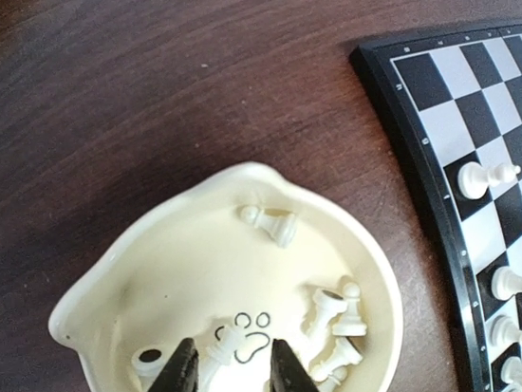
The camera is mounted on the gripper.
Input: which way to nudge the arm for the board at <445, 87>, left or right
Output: right
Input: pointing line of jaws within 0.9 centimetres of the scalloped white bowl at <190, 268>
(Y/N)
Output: N
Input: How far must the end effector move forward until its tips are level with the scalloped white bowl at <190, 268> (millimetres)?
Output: 46 millimetres
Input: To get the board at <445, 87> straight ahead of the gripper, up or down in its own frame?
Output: up
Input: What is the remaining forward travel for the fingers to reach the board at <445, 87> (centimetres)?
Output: 9.9 centimetres
